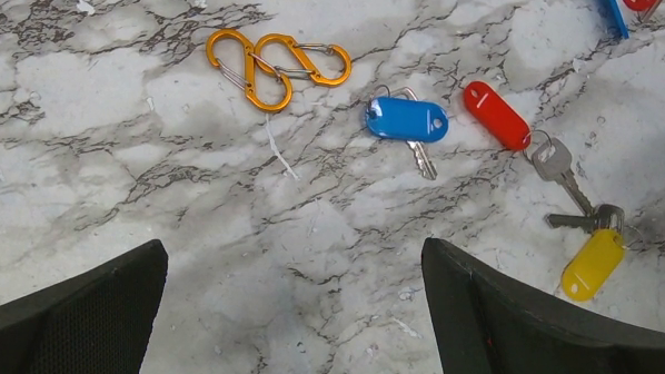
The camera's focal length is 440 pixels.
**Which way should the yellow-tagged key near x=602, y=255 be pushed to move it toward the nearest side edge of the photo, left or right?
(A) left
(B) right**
B

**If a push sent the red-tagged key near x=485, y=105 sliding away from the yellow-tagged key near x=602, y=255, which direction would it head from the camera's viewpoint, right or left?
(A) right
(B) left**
B

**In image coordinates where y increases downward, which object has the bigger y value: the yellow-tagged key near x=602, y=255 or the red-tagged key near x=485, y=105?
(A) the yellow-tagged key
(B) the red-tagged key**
A

